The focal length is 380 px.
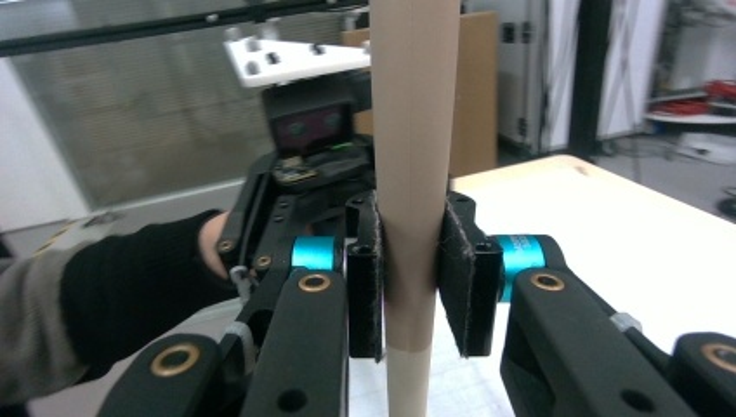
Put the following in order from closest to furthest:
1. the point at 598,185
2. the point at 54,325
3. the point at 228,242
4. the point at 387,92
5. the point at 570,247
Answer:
the point at 387,92
the point at 228,242
the point at 54,325
the point at 570,247
the point at 598,185

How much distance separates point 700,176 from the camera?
1921 mm

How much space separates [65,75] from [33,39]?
59.41 inches

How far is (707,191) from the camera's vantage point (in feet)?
5.84

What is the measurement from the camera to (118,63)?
89.07 inches

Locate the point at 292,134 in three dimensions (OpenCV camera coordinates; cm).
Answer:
(-3.8, -3.7, 19.2)

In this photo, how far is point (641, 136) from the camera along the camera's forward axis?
2494 mm

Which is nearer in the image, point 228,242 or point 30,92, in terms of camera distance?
point 228,242

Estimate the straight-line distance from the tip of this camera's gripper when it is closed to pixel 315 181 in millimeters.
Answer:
91

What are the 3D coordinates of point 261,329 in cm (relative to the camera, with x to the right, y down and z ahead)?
(-2.0, 2.3, 7.0)

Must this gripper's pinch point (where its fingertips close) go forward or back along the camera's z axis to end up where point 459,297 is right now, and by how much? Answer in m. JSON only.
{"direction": "back", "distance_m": 0.029}

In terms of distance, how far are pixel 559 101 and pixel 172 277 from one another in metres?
1.52

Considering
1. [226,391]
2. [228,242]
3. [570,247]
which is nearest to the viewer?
[226,391]

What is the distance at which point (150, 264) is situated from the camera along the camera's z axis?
28.1cm

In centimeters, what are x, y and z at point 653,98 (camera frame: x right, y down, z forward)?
(188.6, -72.4, 247.1)

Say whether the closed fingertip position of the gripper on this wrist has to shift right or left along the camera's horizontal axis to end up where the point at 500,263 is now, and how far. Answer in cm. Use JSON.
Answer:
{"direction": "right", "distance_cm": 1.8}

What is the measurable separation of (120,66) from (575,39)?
2440 mm

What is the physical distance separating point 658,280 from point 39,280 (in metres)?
0.56

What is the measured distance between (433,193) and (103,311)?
12.15 inches

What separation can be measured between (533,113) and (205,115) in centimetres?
202.9

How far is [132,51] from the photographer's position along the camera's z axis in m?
2.25

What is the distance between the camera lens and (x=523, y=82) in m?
2.12

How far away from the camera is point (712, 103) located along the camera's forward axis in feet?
7.55

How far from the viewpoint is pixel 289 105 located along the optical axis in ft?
0.60

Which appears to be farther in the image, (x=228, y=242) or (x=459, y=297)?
(x=228, y=242)

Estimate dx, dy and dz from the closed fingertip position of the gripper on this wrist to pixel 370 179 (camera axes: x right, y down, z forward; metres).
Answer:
(-0.007, -0.021, 0.088)
